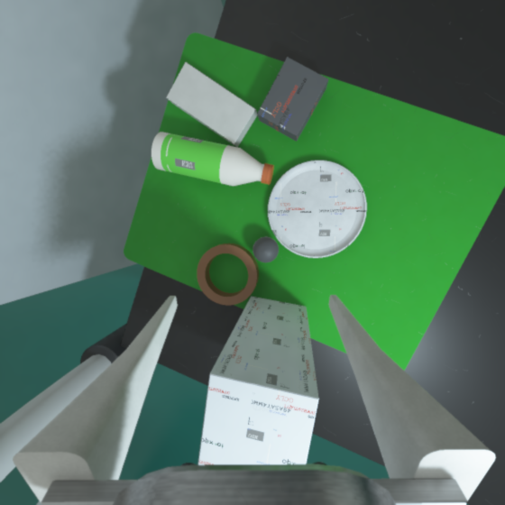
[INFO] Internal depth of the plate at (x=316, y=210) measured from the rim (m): 0.009m
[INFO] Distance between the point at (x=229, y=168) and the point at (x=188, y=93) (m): 0.147m
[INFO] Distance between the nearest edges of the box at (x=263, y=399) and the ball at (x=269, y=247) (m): 0.069m
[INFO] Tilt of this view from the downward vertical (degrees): 11 deg
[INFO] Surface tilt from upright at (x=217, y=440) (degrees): 90 deg
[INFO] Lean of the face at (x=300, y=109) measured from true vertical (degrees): 90 deg
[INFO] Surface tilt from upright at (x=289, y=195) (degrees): 90 deg
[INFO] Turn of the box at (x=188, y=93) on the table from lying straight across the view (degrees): 34 deg
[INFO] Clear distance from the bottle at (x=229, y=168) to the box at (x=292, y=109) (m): 0.053m
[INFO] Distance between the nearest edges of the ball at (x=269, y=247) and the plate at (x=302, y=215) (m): 0.005m
